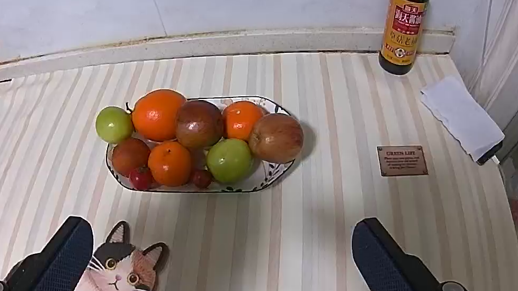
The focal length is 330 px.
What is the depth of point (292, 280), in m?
0.343
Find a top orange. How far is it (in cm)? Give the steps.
Position in the image: (159, 114)
Edges: (150, 139), (163, 89)
Apparent span = √((163 − 150)² + (139 − 89)²) = 52 px
Real span ≈ 7.1 cm
Distance = focal length × real span / apparent span = 330 × 7.1 / 52 = 45.1 cm
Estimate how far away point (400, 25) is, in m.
0.424
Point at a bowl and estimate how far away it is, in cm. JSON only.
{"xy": [260, 177], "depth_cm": 41.5}
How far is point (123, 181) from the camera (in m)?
0.427
